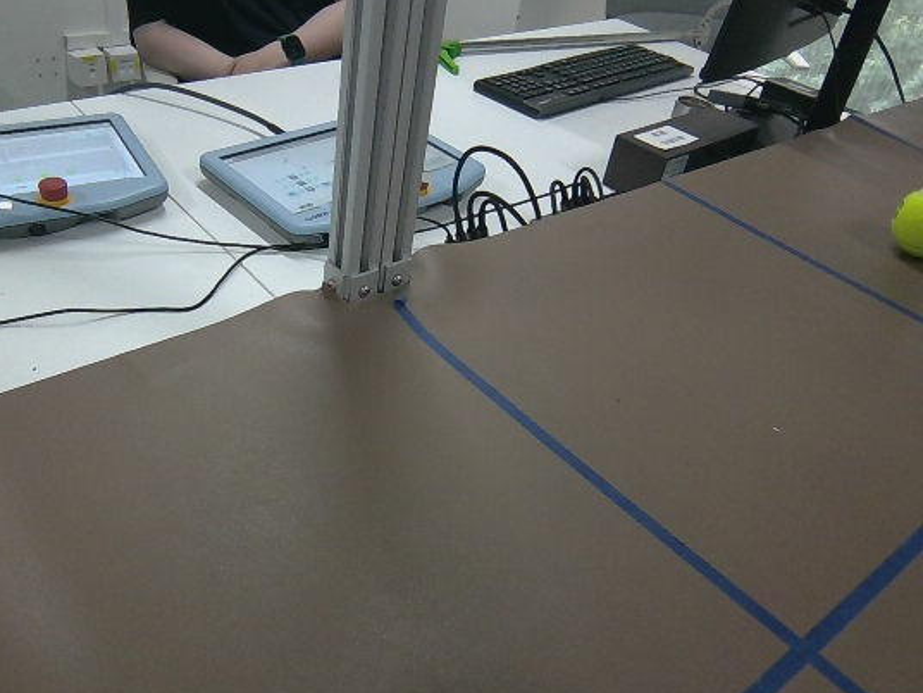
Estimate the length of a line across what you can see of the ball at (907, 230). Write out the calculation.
Actual size ≈ 5.2 cm
Endpoints: (907, 197), (907, 252)
Apparent size = 252 − 197 = 55 px
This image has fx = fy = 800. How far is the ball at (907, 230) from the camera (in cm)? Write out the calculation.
Depth = focal length × actual size ÷ apparent size = 800 × 5.2 ÷ 55 = 75.6 cm
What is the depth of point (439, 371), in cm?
56.8
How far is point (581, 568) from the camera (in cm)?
44.7
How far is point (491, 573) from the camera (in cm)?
43.9
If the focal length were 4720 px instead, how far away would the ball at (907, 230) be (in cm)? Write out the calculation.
Depth = focal length × actual size ÷ apparent size = 4720 × 5.2 ÷ 55 = 446.3 cm
